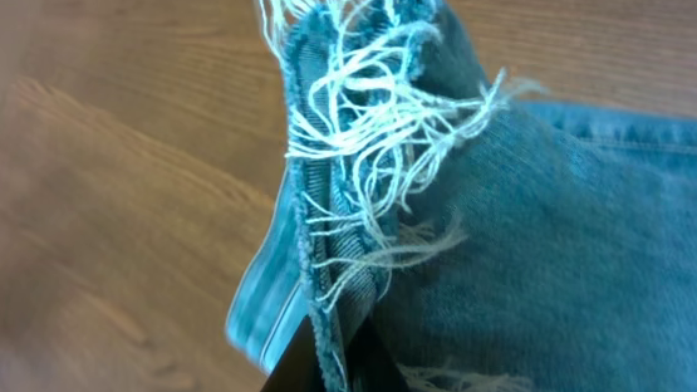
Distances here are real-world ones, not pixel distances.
How far does point (53,324) sit from point (579,246)?
0.50 m

How far into the scene is point (577,336), counting from the camera?
0.19 m

Tell me how far into the scene point (53,324) sits, measured from the camera.
0.42 m

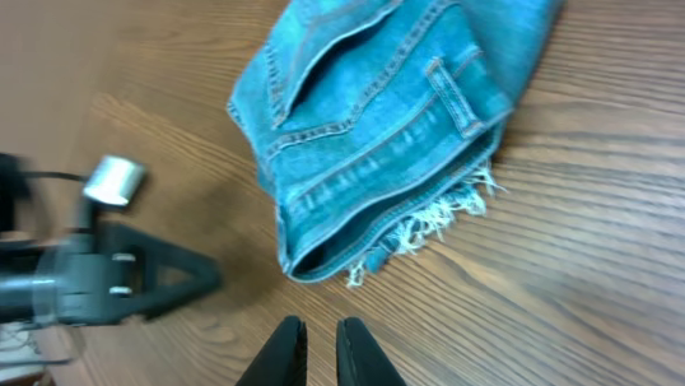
How far does point (225,27) sit from point (339,195)?
0.34 m

How far into the scene is point (225,27), counting from the camera?
0.50 m

Tell me how far into the scene point (153,242) sits, measured from the camera.
0.27 m

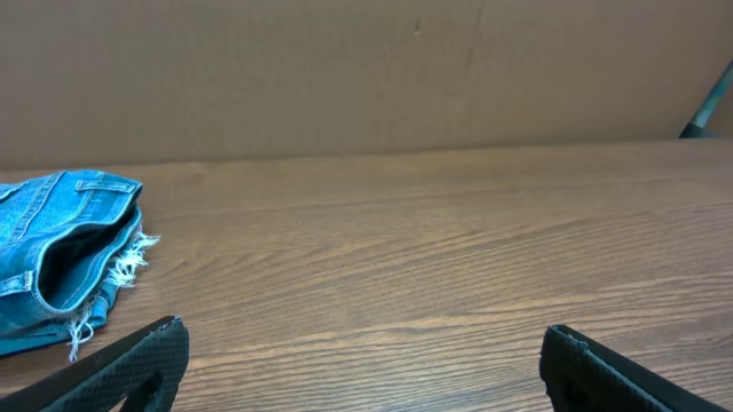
How far does point (285,380) sit from point (42,31)?
0.51 m

How far into the scene is point (536,278), counting from the camera?
0.38 m

Tell me how far into the scene point (282,245) sits, measured from the camera.
0.41 m

